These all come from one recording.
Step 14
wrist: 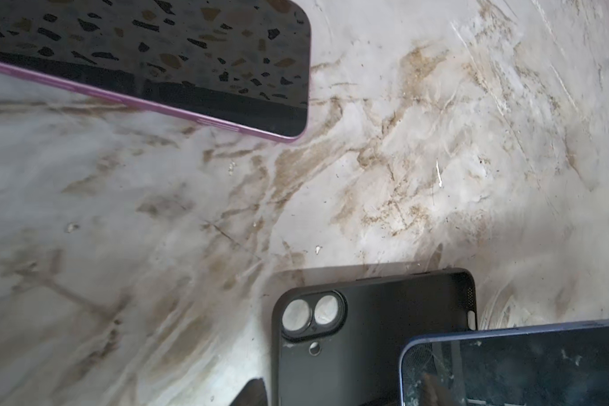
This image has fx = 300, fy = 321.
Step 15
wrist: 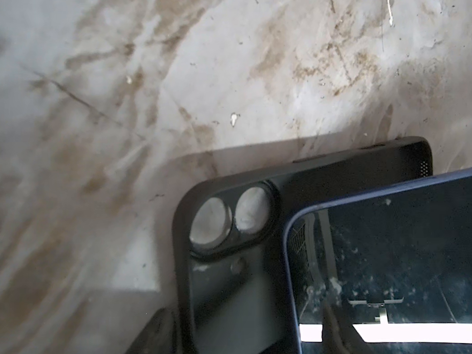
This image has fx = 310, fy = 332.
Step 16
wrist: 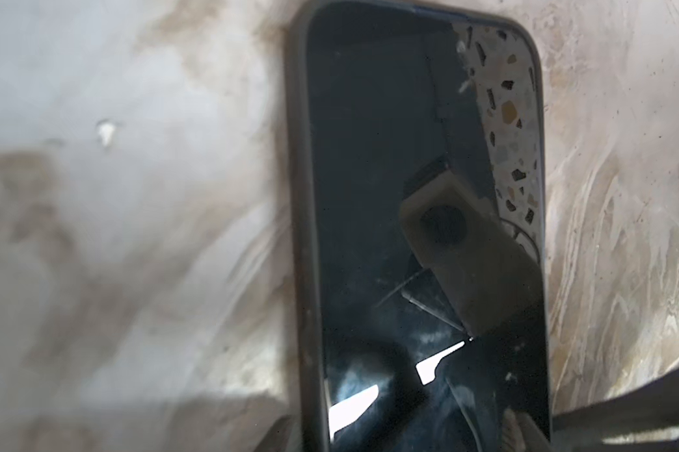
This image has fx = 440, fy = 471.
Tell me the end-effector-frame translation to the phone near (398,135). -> left 0.0 cm; up 5.2 cm; forward 3.8 cm
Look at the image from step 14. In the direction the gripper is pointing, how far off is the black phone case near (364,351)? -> 6.6 cm
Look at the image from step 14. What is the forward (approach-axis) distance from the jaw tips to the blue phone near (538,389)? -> 3.6 cm
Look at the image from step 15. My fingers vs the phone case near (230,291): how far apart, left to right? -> left 0.6 cm
